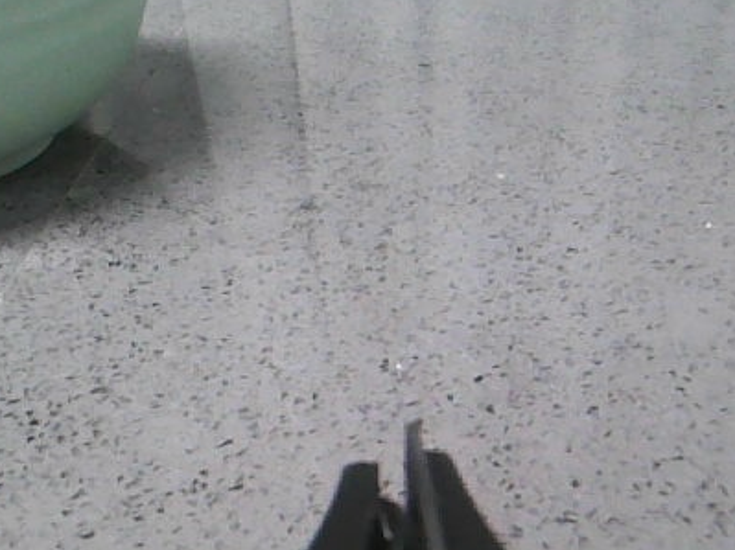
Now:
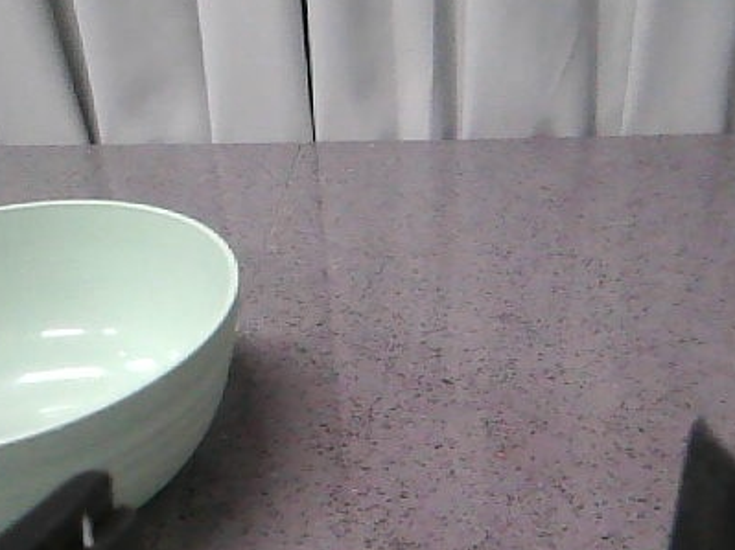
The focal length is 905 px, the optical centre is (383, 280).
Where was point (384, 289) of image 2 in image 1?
[352, 2]
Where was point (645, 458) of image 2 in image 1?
[660, 112]
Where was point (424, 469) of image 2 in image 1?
[395, 129]
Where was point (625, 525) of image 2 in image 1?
[637, 162]
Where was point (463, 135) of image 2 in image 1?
out of view
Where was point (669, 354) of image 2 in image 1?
[685, 37]
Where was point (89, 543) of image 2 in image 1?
on the gripper
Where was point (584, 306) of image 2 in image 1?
[585, 7]
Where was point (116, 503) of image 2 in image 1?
on the gripper
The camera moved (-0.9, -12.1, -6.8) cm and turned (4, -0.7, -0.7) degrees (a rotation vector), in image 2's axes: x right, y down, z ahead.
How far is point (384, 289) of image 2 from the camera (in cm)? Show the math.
Match in image 1: (352, 2)
Lens distortion: small
Without the rotation = (352, 2) rotated by (-4, 0.7, 0.7) degrees = (366, 70)
Disparity in y = 70 - 289 = -219 px
Pixels from centre = 70 - 280 = -210 px
Depth = (focal length × move down - pixels from centre × move ahead) / disparity = (905 × (-12.1) - (-210) × (-6.8)) / (-219) = (-10950.5 - 1428) / (-219) = -12378.5 / (-219) = 56.5 cm
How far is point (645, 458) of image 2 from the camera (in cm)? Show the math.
Match in image 1: (660, 112)
Lens distortion: small
Without the rotation = (660, 112) rotated by (-4, 0.7, 0.7) degrees = (671, 180)
Disparity in y = 180 - 458 = -278 px
Pixels from centre = 180 - 280 = -100 px
Depth = (focal length × move down - pixels from centre × move ahead) / disparity = (905 × (-12.1) - (-100) × (-6.8)) / (-278) = (-10950.5 - 680) / (-278) = -11630.5 / (-278) = 41.8 cm
